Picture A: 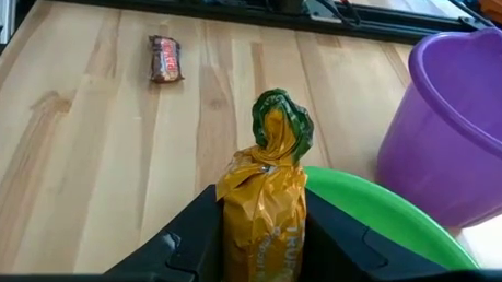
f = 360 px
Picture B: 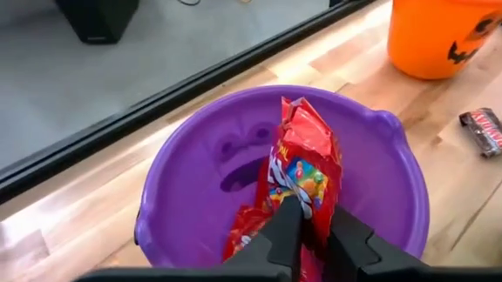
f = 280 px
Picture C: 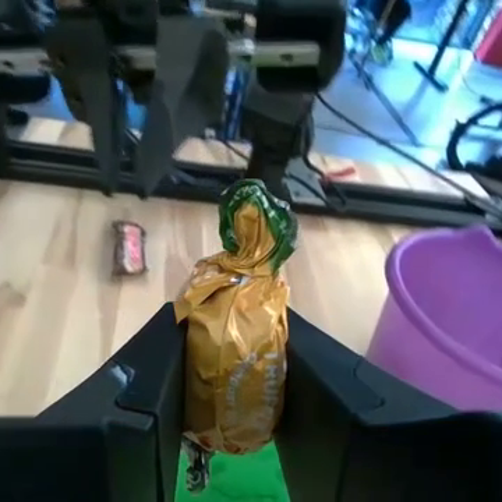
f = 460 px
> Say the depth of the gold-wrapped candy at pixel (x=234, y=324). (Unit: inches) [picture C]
3.2
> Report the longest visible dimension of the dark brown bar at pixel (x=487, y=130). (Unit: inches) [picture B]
2.5
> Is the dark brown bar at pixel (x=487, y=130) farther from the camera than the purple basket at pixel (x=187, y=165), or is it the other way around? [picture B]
dark brown bar
